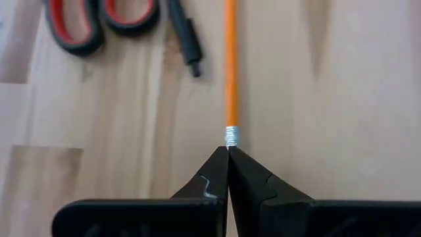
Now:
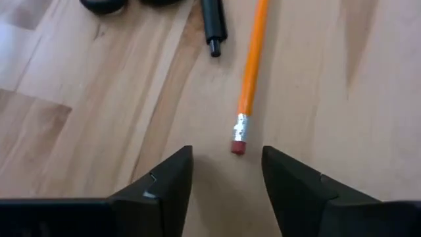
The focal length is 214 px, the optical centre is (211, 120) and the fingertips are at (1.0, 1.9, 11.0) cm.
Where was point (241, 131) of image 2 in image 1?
[232, 141]
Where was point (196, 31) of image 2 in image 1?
[175, 54]
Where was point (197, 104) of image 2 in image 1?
[190, 123]
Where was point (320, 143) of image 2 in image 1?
[300, 138]
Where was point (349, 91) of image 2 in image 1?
[318, 81]
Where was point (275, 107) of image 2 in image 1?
[258, 113]
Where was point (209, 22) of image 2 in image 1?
[186, 47]
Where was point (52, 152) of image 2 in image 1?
[76, 191]
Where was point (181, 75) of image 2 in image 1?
[171, 99]
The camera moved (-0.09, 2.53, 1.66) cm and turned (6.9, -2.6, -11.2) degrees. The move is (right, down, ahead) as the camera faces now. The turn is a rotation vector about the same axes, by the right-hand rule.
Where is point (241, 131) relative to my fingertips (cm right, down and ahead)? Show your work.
Match in image 1: (232, 141)
Lens distortion: small
With the camera's turn undone = (232, 141) rotated by (-6.9, 2.6, 11.2) degrees = (235, 172)
Shift in y = 172 − 131 = 41 px
Pixels from centre = 172 − 120 = 52 px
Depth = (focal length × move down − pixels from centre × move ahead) / shift = (214 × 2.53 − 52 × 1.66) / 41 = (541.42 − 86.32) / 41 = 455.1 / 41 = 11.1 cm
Right of the camera = (x − centre x) × depth / focal length = (241 − 211) × 11.1 / 214 = 1.6 cm
Down from the camera = (y − centre y) × depth / focal length = (131 − 120) × 11.1 / 214 = 0.6 cm
From the fingertips = (right, down, depth) − fingertips = (1.6, 0.6, 11.1) − (1.0, 1.9, 11.0) = (0.6, -1.3, 0.1) cm
Between the fingers? maybe
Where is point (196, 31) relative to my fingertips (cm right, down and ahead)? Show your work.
Match in image 1: (175, 54)
Lens distortion: small
With the camera's turn undone = (175, 54) rotated by (-6.9, 2.6, 11.2) degrees = (196, 77)
Shift in y = 77 − 31 = 46 px
Pixels from centre = 77 − 120 = -43 px
Depth = (focal length × move down − pixels from centre × move ahead) / shift = (214 × 2.53 − (-43) × 1.66) / 46 = (541.42 − (-71.38)) / 46 = 612.8 / 46 = 13.3 cm
Right of the camera = (x − centre x) × depth / focal length = (196 − 211) × 13.3 / 214 = -0.9 cm
Down from the camera = (y − centre y) × depth / focal length = (31 − 120) × 13.3 / 214 = -5.5 cm
From the fingertips = (right, down, depth) − fingertips = (-0.9, -5.5, 13.3) − (1.0, 1.9, 11.0) = (-1.9, -7.4, 2.3) cm
Between the fingers? no
